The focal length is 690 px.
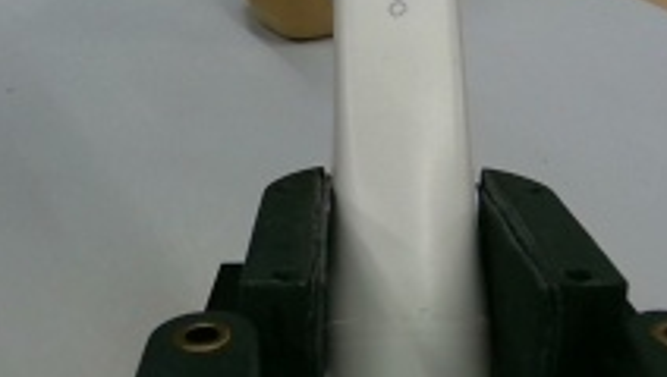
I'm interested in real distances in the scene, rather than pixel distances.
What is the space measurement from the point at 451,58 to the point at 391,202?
0.088 feet

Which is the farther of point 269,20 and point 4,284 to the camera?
point 269,20

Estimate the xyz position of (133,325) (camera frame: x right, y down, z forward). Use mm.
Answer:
(-65, 45, 225)

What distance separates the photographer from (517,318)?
8.1 cm

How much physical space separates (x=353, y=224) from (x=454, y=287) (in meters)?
0.02

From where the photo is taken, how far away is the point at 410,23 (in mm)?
109

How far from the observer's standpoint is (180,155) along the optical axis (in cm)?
29.1

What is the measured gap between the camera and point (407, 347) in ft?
0.29

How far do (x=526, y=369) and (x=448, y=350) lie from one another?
0.01 meters

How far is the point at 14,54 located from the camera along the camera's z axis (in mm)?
347

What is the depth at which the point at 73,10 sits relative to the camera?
38.3 centimetres

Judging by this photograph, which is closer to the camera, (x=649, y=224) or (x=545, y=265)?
(x=545, y=265)

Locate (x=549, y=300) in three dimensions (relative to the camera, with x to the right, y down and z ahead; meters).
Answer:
(0.023, 0.012, 0.073)

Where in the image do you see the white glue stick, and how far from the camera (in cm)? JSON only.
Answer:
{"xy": [401, 168], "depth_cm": 9.7}

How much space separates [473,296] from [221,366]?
0.04m

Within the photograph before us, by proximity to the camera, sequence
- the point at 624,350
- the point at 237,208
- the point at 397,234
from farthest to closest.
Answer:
the point at 237,208
the point at 397,234
the point at 624,350

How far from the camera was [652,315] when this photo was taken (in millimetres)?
72

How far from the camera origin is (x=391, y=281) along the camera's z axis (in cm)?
9.1
